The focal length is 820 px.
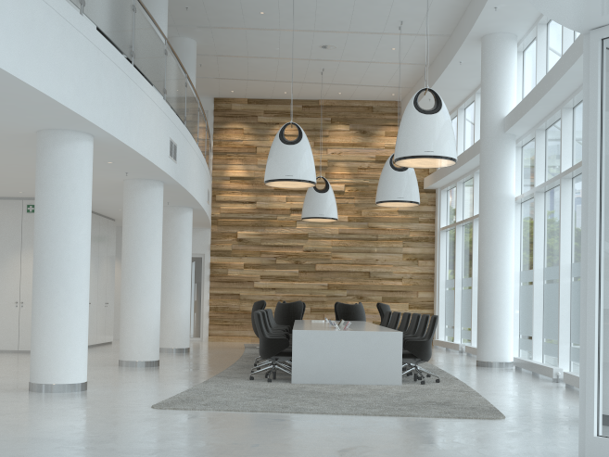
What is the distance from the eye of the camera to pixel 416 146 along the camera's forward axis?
11.1 m

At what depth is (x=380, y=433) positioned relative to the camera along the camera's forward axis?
22.9ft

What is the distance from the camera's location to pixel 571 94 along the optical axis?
1228cm

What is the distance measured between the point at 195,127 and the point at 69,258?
707 centimetres

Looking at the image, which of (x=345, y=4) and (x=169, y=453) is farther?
(x=345, y=4)

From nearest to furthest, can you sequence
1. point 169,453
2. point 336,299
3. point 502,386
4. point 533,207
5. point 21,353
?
point 169,453, point 502,386, point 533,207, point 21,353, point 336,299

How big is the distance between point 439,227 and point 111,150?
1272 cm

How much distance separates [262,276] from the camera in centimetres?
2249

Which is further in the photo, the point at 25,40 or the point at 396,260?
the point at 396,260

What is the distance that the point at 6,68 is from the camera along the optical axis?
743 centimetres

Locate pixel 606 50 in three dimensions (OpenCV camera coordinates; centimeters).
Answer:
(216, -127, 593)

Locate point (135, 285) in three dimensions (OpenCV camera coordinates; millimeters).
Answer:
(-2766, 949, 13523)

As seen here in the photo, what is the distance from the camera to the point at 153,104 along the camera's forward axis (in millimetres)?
12105

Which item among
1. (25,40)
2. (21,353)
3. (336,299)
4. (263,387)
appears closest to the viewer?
(25,40)

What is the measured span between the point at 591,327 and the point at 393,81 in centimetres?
1566

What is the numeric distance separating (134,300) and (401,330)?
4765mm

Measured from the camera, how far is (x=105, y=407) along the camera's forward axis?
8.37 m

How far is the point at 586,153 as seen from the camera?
600 centimetres

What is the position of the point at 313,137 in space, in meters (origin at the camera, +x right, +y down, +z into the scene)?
(0.26, -2.48, 22.80)

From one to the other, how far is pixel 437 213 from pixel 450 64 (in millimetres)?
5765

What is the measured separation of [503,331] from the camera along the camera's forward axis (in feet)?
48.6

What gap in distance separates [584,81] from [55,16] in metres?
5.23

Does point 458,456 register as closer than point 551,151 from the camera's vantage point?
Yes
